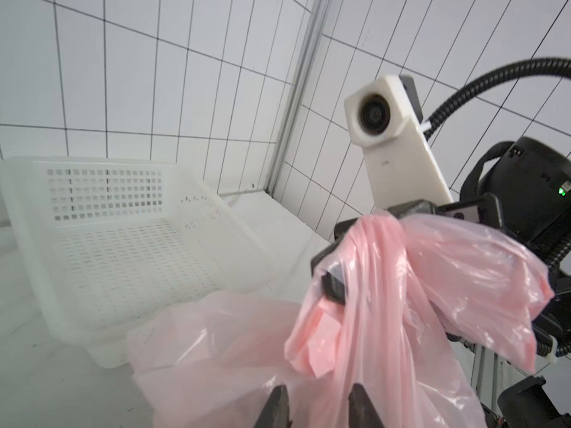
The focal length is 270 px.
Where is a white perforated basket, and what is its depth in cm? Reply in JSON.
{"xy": [131, 240], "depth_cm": 46.2}
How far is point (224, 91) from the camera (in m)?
0.613
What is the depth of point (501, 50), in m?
0.507
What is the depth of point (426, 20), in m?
0.565
